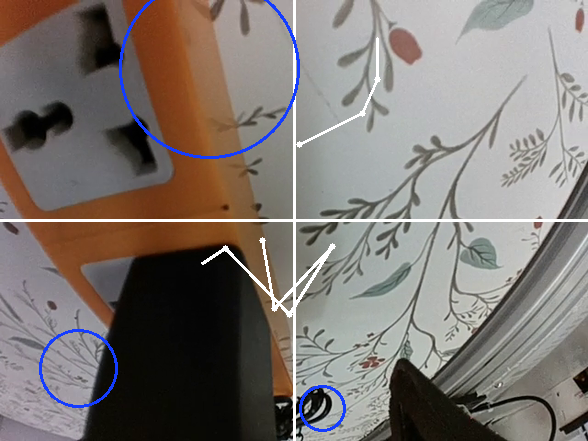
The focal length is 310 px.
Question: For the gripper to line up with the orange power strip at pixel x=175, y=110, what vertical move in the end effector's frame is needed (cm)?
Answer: up: 8.3

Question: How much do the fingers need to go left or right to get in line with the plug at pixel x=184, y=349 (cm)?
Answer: left: 1.7

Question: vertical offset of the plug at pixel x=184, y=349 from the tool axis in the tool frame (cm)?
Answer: up: 4.9

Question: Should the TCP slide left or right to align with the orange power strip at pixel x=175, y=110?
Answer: left

